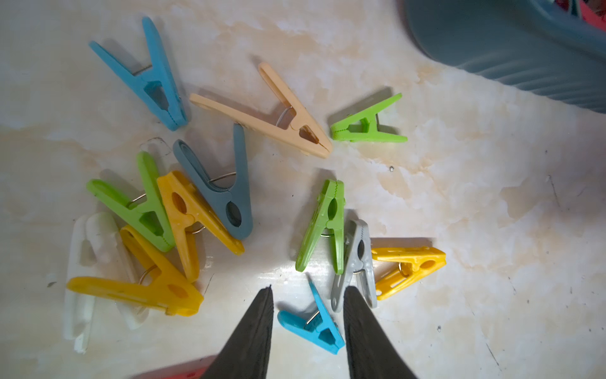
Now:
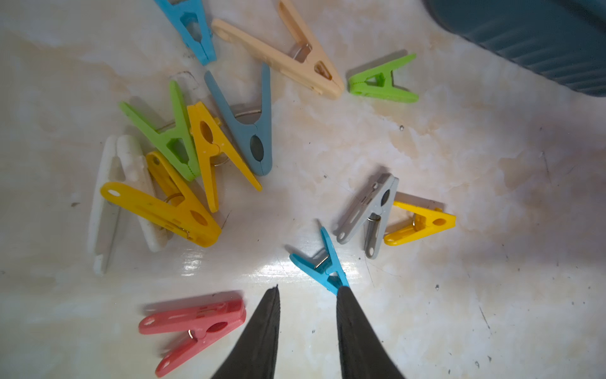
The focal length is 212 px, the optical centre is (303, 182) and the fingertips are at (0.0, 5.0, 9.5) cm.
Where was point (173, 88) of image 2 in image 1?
[142, 161]
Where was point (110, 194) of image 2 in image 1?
[79, 287]
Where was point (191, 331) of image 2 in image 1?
out of view
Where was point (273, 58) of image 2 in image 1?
[255, 127]
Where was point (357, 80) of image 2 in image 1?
[339, 127]
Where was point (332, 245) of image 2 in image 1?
[321, 301]
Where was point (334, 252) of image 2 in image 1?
[323, 308]
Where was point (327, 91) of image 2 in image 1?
[314, 154]
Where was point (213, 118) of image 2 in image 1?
[185, 187]
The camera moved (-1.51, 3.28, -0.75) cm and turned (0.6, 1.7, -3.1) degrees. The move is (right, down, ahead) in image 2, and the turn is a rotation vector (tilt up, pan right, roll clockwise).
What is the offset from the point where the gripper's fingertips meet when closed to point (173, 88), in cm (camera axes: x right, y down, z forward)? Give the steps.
Match in image 1: (142, 161)
Lens distortion: small, but non-square pixels can throw off triangulation
Depth: about 11.0 cm
Right of the camera: about -6.8 cm
Down from the camera: about -4.6 cm
From the fingertips = (right, down, depth) - fingertips = (-6.8, -4.6, 11.0) - (0.0, 5.0, 9.5) = (-6.8, -9.6, 1.5) cm
Is that point where the fingertips would close? no
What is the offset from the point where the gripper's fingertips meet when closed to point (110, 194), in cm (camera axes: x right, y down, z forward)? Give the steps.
Match in image 1: (79, 287)
Lens distortion: small
Without the rotation = (79, 287) rotated by (-0.6, -1.7, 3.1) degrees = (58, 280)
Parallax in y = 280 - 194 = 86 px
Pixels from centre = 280 - 182 = 98 px
Depth = (focal length * move down - pixels from centre * move ahead) / parallax = (212 * 3.28 - 98 * (-0.75)) / 86 = (695.36 - (-73.5)) / 86 = 768.86 / 86 = 8.9 cm
Right of the camera = (x - centre x) * depth / focal length = (110 - 303) * 8.9 / 212 = -8.1 cm
Down from the camera = (y - centre y) * depth / focal length = (194 - 182) * 8.9 / 212 = 0.5 cm
From the fingertips = (right, down, depth) - fingertips = (-8.1, 0.5, 8.9) - (0.0, 5.0, 9.5) = (-8.1, -4.5, -0.6) cm
Is that point where the fingertips would close? no
